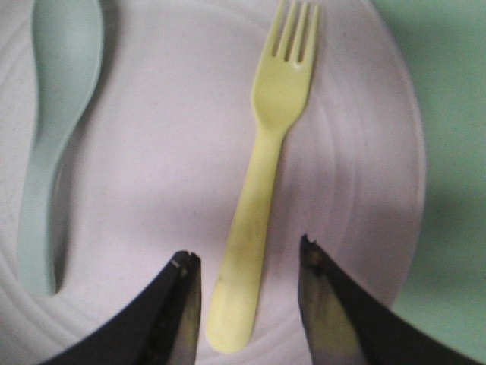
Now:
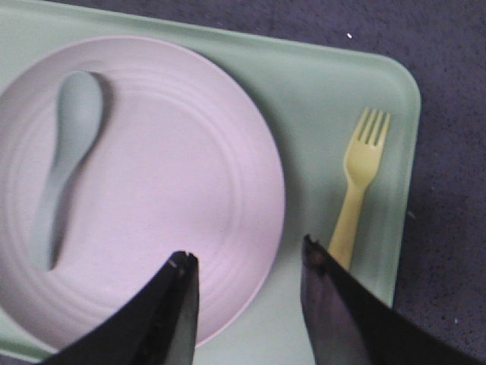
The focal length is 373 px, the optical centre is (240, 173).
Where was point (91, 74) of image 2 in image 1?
out of view
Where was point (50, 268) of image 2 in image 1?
[54, 290]
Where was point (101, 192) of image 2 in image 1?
[117, 171]
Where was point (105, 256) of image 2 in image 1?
[134, 268]
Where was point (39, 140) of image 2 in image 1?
[11, 95]
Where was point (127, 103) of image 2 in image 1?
[141, 24]
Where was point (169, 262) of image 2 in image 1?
on the gripper
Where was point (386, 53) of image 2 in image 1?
out of view
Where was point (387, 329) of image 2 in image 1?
on the gripper
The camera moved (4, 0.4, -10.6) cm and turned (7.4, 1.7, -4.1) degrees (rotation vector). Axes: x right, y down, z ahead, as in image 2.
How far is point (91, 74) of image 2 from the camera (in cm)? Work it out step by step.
Match in image 1: out of view, so can't triangulate
Estimated depth ≈ 29.2 cm
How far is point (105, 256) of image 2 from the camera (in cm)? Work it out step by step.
Match in image 1: (134, 268)
Lens distortion: small
With the camera's turn undone = (134, 268) rotated by (-7.4, -1.7, 4.1) degrees = (109, 314)
Disparity in y = 314 - 256 = 58 px
Pixels from centre = 314 - 173 = 141 px
Depth = (focal length × move down - pixels from centre × move ahead) / disparity = (373 × 0.4 - 141 × (-10.6)) / 58 = (149.2 - (-1494.6)) / 58 = 1643.8 / 58 = 28.3 cm
